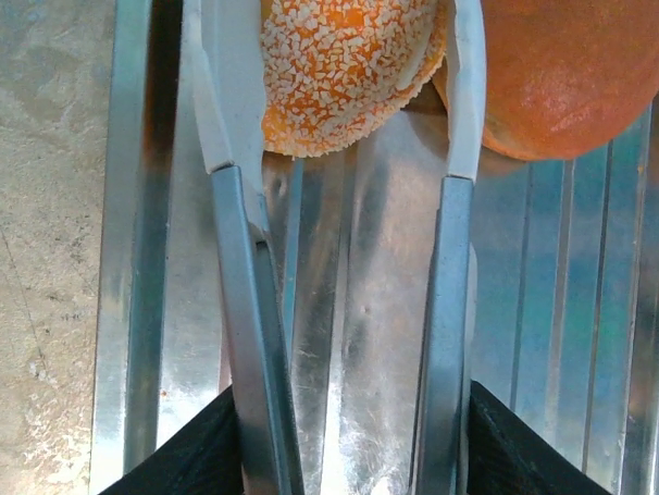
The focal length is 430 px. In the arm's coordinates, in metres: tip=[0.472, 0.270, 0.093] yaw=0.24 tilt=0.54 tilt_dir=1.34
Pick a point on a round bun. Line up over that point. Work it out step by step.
Round bun: at (346, 62)
Going straight down, the gripper lands at: (305, 337)
Error right in the picture ≈ 0.003 m
Error up in the picture ≈ 0.085 m
Picture right, in the arm's axes = (cos(yaw), sin(yaw)) = (cos(0.24), sin(0.24)) = (0.971, 0.238)
Picture up, in the arm's axes = (-sin(yaw), cos(yaw)) = (-0.238, 0.971)
Move = error right · picture right + error up · picture up = 0.003 · (0.971, 0.238) + 0.085 · (-0.238, 0.971) = (-0.017, 0.083) m
Target = tip + move = (0.472, 0.270) + (-0.017, 0.083) = (0.455, 0.353) m
Distance to move = √((-0.017)² + 0.083²) = 0.085 m
Lined up to begin with (within 0.02 m)? 0.085 ≥ 0.02, so no
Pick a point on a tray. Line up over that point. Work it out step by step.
Tray: at (581, 242)
Going straight down, the gripper lands at: (305, 337)
Error right in the picture ≈ 0.134 m
Error up in the picture ≈ 0.038 m
Picture right, in the arm's axes = (cos(yaw), sin(yaw)) = (cos(0.24), sin(0.24)) = (0.971, 0.238)
Picture up, in the arm's axes = (-sin(yaw), cos(yaw)) = (-0.238, 0.971)
Move = error right · picture right + error up · picture up = 0.134 · (0.971, 0.238) + 0.038 · (-0.238, 0.971) = (0.121, 0.069) m
Target = tip + move = (0.472, 0.270) + (0.121, 0.069) = (0.593, 0.339) m
Distance to move = √(0.121² + 0.069²) = 0.139 m
Lined up to begin with (within 0.02 m)? 0.139 ≥ 0.02, so no
